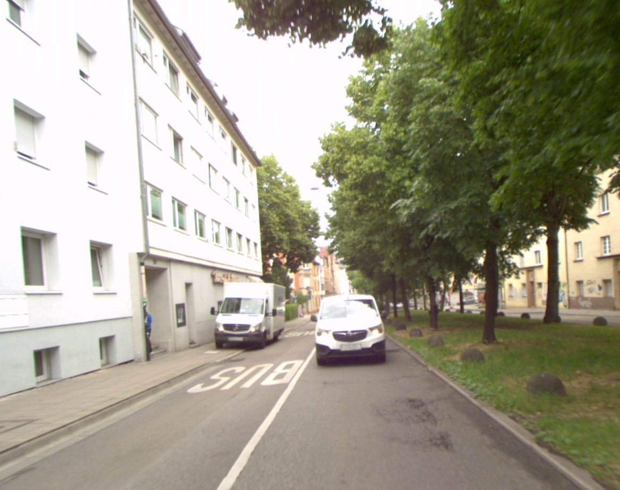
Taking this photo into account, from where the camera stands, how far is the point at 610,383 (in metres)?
6.89

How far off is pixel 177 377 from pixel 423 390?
650 cm

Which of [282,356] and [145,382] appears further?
[282,356]

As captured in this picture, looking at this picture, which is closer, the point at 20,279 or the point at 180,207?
the point at 20,279

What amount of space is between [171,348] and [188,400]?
8581 mm

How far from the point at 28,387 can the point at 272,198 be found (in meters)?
31.1

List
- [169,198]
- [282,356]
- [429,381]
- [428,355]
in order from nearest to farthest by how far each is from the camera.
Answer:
[429,381] → [428,355] → [282,356] → [169,198]

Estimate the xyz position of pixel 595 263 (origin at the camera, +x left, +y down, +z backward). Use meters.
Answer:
(-21.13, 1.33, -34.21)

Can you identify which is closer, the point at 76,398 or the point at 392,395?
the point at 392,395

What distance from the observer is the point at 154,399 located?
32.4ft

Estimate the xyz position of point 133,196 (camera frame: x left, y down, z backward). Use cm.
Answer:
(543, -145, -1582)

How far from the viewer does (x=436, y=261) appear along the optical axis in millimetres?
18079

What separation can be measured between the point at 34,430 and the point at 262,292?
13655mm

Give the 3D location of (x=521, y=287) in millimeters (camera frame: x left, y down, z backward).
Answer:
(-22492, 4504, -49447)

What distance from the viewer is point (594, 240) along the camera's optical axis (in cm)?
3436

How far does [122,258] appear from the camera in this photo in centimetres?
1521

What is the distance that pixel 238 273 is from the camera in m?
29.6

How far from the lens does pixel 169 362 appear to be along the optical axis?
51.8ft

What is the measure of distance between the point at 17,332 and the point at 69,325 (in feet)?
6.08

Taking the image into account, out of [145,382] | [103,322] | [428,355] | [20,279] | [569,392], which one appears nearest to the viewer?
[569,392]

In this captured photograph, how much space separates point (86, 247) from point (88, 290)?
44.0 inches

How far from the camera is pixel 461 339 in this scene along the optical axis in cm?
1529

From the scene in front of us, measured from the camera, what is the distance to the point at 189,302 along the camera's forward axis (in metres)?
20.9
